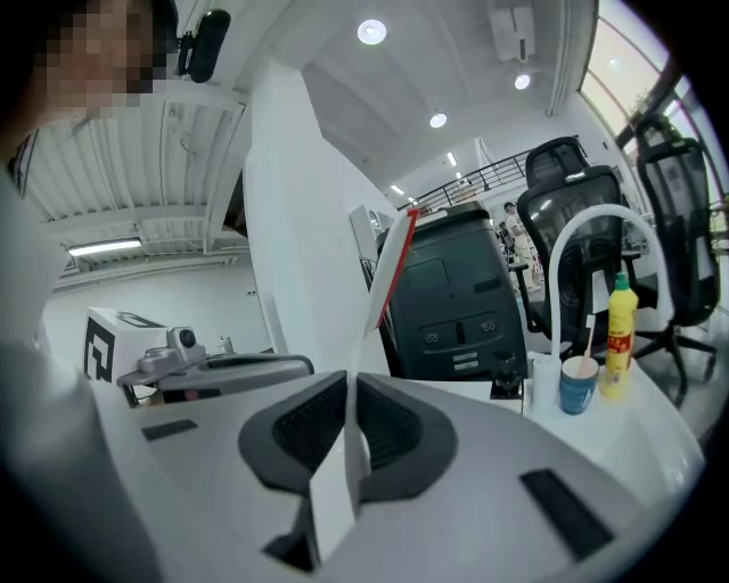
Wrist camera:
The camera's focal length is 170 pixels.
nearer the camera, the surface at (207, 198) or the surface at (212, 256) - The surface at (207, 198)
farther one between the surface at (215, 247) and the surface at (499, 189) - The surface at (499, 189)
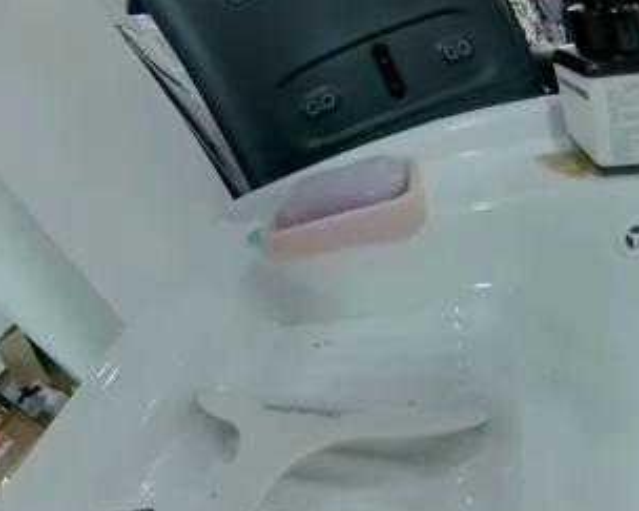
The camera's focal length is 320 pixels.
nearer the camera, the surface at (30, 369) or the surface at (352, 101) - The surface at (352, 101)
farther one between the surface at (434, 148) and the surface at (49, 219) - The surface at (434, 148)
